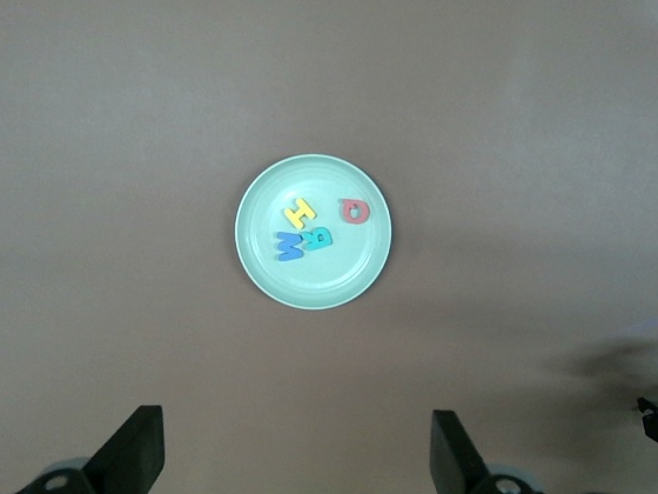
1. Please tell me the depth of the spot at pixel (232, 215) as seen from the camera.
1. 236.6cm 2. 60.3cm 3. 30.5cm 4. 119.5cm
2. 60.3cm
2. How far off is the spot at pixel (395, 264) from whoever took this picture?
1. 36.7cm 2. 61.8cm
2. 61.8cm
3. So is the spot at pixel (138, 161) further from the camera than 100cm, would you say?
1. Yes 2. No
2. No
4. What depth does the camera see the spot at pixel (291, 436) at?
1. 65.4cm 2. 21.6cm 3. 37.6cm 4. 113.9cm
1. 65.4cm
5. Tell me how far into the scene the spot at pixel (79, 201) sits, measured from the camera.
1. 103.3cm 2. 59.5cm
2. 59.5cm
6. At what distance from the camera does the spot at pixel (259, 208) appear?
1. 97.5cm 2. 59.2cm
2. 59.2cm
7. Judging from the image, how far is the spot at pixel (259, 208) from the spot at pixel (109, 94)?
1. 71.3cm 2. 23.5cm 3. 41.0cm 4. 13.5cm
2. 23.5cm
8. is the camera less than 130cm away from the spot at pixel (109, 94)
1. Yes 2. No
1. Yes
